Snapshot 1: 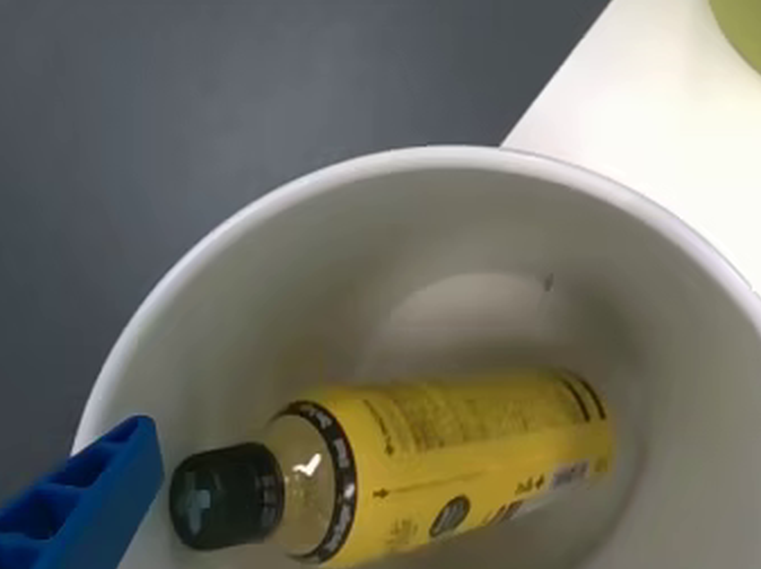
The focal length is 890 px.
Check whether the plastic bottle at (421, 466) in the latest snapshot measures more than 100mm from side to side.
No.
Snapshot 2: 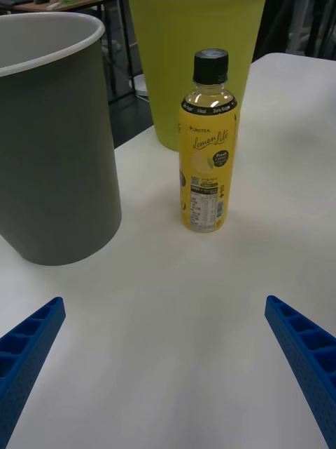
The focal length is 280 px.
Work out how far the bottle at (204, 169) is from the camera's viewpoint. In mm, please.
291
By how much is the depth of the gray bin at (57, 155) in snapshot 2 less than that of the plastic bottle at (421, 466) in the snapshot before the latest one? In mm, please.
71
